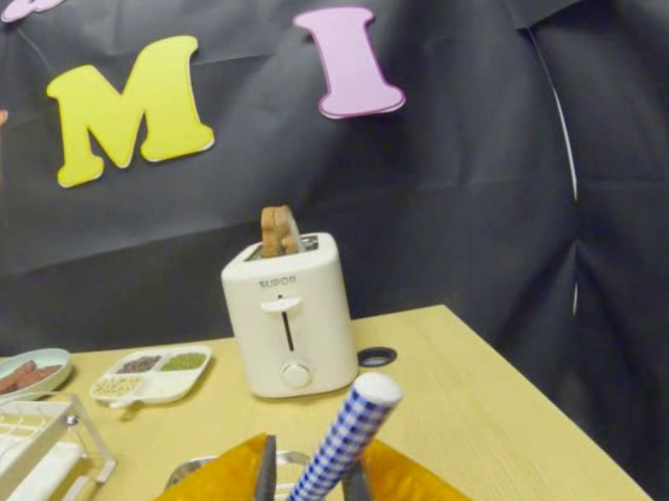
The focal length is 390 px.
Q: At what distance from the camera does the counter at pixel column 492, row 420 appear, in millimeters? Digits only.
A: 290
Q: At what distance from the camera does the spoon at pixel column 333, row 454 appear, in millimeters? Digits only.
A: 95
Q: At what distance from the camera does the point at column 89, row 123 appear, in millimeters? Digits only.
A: 646
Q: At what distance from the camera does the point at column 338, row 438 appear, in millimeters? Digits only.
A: 93
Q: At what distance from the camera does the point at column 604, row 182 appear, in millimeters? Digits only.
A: 612
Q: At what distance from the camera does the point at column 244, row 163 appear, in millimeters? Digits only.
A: 696
